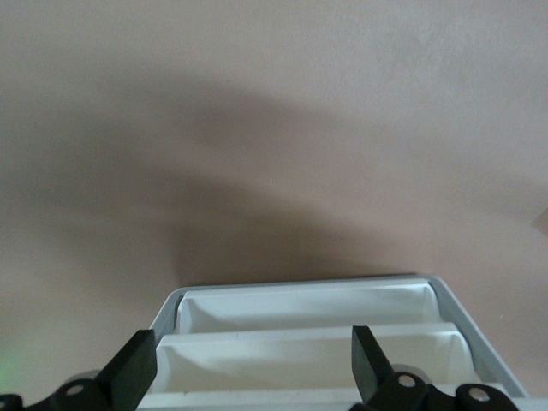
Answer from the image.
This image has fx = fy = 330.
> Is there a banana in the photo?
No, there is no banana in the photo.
> What's the z-distance of the point at (510, 333) from the camera in inches? Number only.
14.3
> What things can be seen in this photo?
A white, tiered plastic object with a grey frame, two black gripper fingers and a plain beige surface are in view.
> Taking depth into account, what's the distance between the stacked white drawer fronts @ (300, 351) and the point at (28, 228) in inches? Number only.
12.1
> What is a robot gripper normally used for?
It is normally used for grasping, holding and moving objects.
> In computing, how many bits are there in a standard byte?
A standard byte has eight bits.
> Compute the depth of the stacked white drawer fronts @ (300, 351) in camera coordinates. In inches, please. Number only.
10.8
